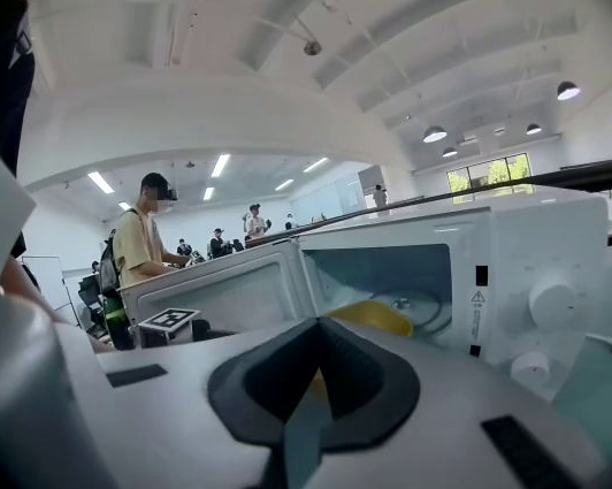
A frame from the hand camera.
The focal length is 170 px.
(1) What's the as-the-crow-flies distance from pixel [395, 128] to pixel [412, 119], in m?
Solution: About 0.61 metres.
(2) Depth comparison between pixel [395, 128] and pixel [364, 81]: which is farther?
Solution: Pixel [395, 128].
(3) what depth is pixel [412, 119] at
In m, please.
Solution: About 3.66 metres.
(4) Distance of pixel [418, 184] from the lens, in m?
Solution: About 5.05 metres.
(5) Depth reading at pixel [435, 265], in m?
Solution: About 0.37 metres.
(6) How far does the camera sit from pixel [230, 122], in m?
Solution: About 1.88 metres.
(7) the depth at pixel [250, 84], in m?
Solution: About 2.02 metres.
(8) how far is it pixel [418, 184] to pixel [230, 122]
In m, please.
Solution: About 5.80 metres.
